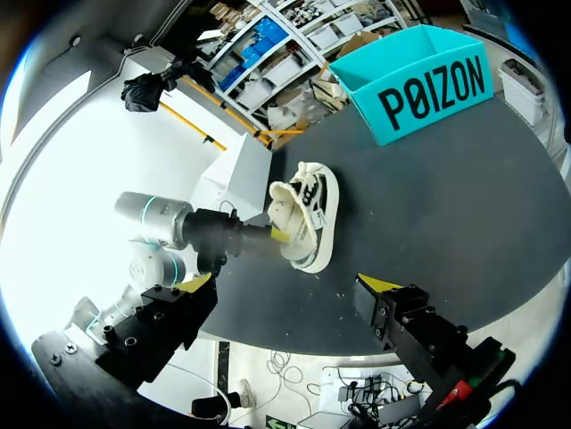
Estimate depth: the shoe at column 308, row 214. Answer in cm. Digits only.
33.8
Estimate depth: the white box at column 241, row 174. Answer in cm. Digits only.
56.8
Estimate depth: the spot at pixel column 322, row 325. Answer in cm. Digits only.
29.2
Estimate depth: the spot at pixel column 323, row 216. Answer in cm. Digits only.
36.7
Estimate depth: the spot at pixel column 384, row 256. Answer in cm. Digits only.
28.1
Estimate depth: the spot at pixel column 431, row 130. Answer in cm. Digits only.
29.9
